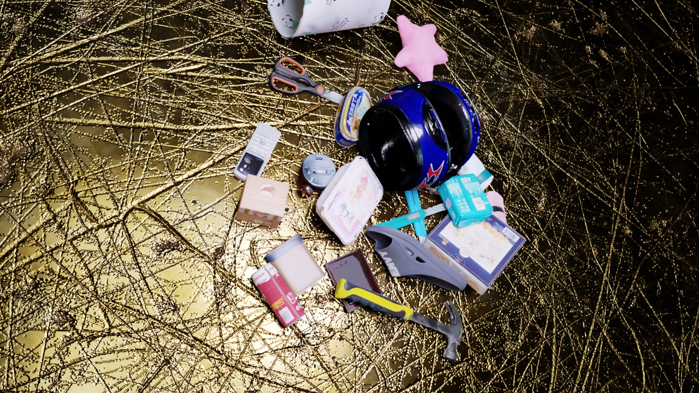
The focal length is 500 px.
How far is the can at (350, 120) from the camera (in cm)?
123.3
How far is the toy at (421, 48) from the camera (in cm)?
135.5
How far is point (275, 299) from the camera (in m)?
1.024
